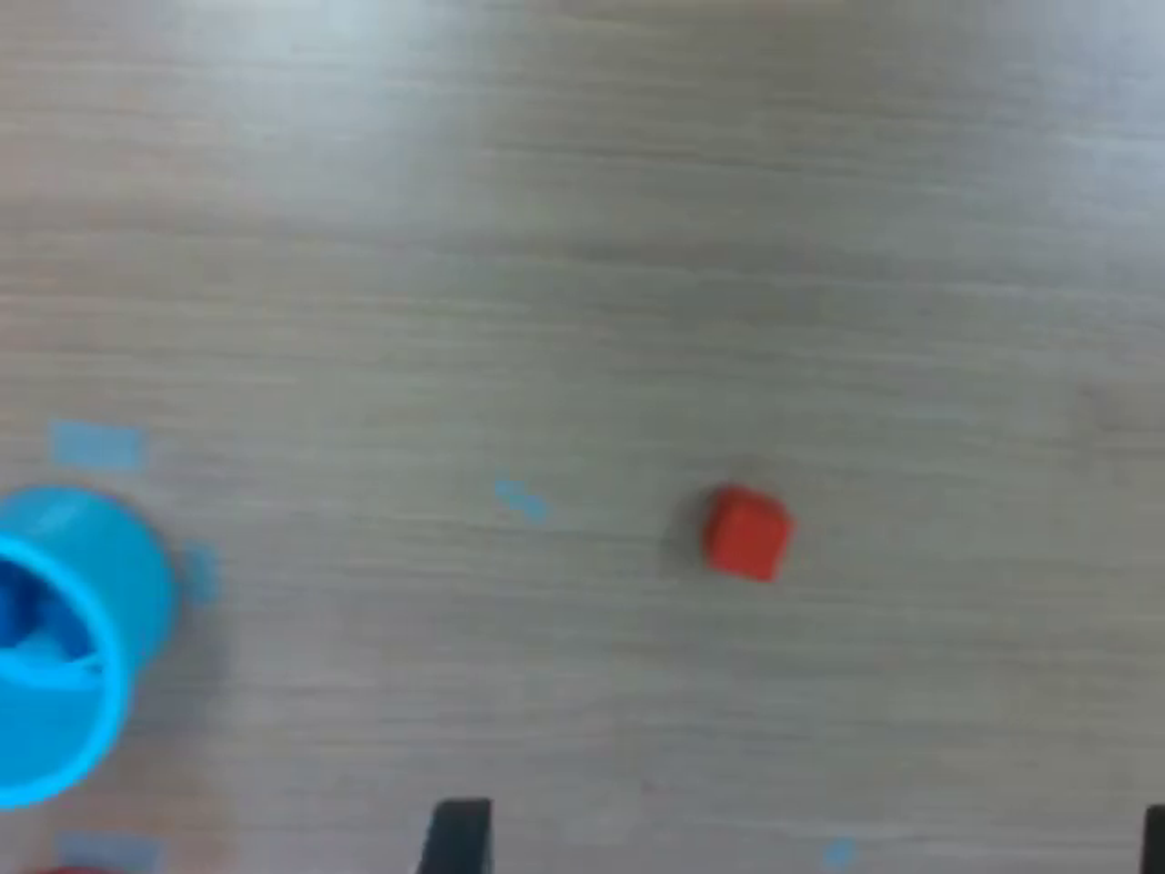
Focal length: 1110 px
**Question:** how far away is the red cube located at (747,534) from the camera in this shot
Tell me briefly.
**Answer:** 40.8 cm, roughly.

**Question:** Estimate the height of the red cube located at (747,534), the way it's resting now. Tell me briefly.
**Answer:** It's 2.7 cm tall.

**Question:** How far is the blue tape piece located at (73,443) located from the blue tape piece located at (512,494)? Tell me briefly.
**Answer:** I get 16.5 cm.

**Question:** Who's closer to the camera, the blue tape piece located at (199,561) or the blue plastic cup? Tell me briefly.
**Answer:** The blue plastic cup is nearer the lens.

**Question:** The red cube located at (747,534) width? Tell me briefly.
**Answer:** 3.0 cm wide.

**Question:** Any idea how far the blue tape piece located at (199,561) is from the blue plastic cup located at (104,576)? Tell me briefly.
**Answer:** It's about 6.1 cm.

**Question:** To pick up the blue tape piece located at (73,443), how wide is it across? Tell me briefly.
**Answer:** About 1.7 cm.

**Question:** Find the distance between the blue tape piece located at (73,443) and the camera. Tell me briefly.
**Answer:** Depth: 42.0 cm.

